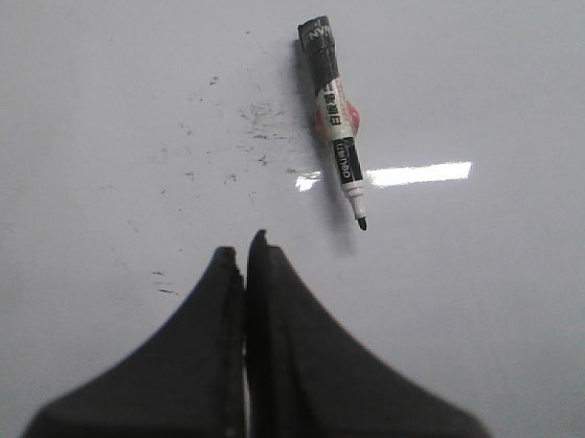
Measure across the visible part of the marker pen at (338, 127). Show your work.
True span: about 13.9 cm
Opposite edges: (312, 19), (363, 229)
Span in the image = sqrt((363 - 312)^2 + (229 - 19)^2) = 216 px
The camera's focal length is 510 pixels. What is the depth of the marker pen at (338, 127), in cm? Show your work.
Distance = focal length * true span / span in the image = 510 * 13.9 / 216 = 32.8 cm
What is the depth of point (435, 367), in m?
0.328
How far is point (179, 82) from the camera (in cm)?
35.8
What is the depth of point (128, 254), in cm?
34.9
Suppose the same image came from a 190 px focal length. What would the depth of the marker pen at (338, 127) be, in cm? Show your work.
Distance = focal length * true span / span in the image = 190 * 13.9 / 216 = 12.2 cm
